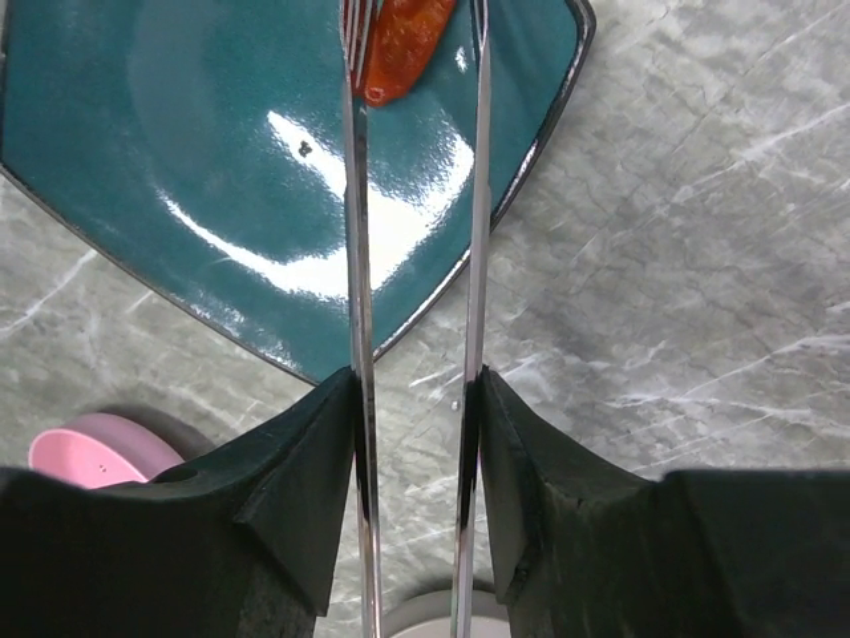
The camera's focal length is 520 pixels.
Question: How far away from the fingertips is the teal square plate at x=186, y=161, in inches? Number only.
Answer: 5.2

